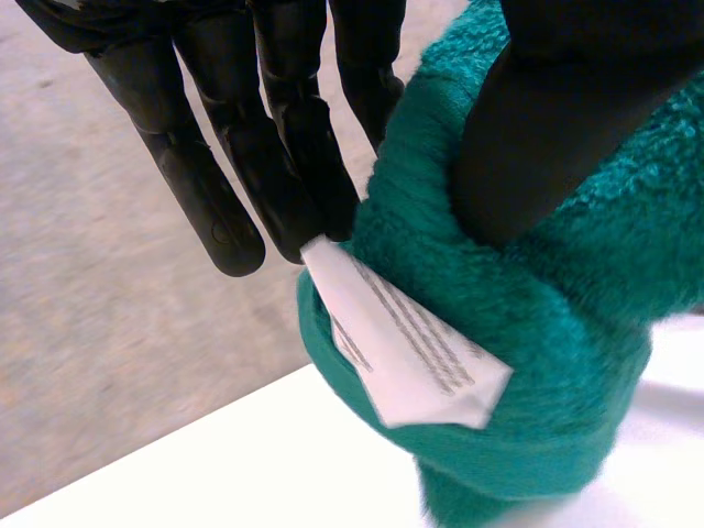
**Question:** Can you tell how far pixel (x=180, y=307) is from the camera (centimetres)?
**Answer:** ~62.0 centimetres.

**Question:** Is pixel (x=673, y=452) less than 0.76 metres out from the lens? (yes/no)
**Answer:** Yes.

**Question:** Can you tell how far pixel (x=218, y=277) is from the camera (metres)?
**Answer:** ~0.641 metres.

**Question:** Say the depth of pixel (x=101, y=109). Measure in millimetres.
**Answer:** ~555 millimetres.

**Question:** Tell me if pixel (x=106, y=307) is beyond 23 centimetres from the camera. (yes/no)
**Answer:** Yes.

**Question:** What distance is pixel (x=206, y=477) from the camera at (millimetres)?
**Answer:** ~491 millimetres.

